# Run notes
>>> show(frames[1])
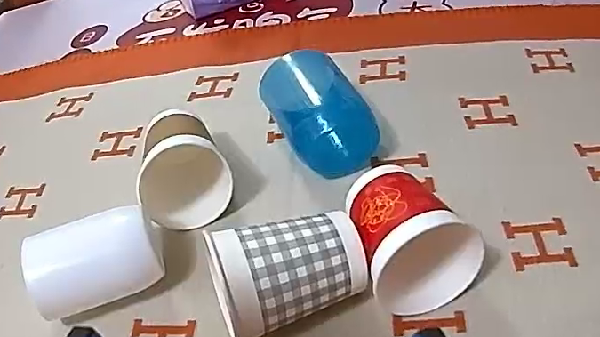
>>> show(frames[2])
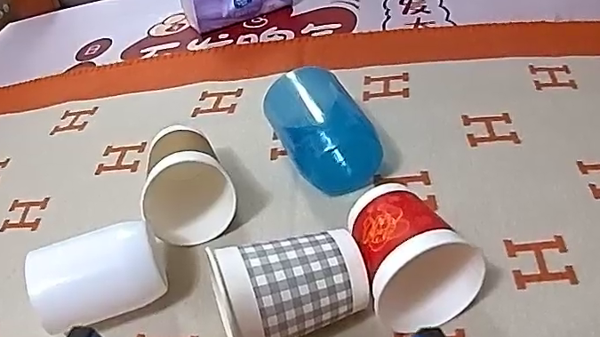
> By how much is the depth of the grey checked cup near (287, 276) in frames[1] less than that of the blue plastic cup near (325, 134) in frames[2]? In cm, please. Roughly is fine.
11 centimeters
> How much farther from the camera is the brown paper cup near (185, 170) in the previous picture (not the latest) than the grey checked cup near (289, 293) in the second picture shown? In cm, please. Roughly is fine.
10 centimeters
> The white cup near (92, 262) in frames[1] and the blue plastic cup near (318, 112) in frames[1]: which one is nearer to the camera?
the white cup
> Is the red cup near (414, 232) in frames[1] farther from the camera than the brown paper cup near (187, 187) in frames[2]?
no
